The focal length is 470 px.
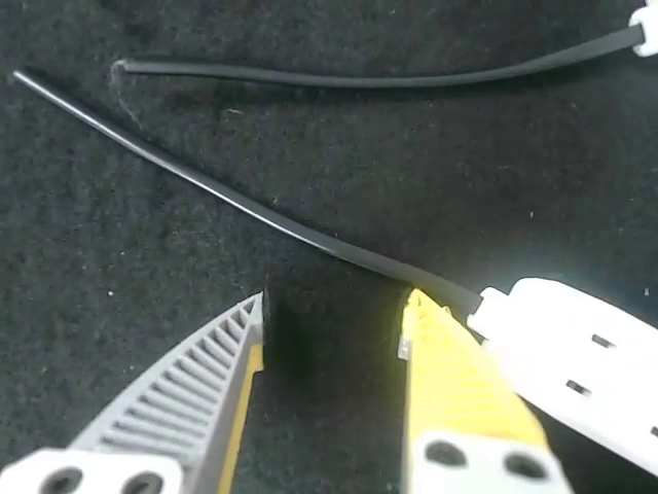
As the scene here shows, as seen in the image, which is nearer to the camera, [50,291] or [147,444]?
[147,444]

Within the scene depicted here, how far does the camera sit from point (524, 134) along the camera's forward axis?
125 mm

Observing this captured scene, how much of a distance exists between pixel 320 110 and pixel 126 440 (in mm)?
88

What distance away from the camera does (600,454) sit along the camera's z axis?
0.409 ft

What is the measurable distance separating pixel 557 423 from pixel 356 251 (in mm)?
70

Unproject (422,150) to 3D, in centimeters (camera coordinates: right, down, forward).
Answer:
(2.8, -2.3, 12.5)

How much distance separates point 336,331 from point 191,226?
0.156 feet

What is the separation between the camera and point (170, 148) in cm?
12.5

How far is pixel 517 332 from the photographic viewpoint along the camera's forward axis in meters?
0.11

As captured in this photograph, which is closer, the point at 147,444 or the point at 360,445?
the point at 147,444

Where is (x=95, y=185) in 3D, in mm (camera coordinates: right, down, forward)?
(-59, -14, 124)

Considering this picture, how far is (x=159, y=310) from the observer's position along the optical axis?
0.12 m

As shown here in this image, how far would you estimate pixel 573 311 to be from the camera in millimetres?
107

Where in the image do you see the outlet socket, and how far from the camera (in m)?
(576,355), 0.106 m

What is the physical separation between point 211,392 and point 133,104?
80 mm

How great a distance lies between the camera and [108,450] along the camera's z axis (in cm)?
7.3

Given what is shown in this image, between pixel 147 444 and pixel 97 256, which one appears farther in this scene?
pixel 97 256

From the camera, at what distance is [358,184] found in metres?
0.12
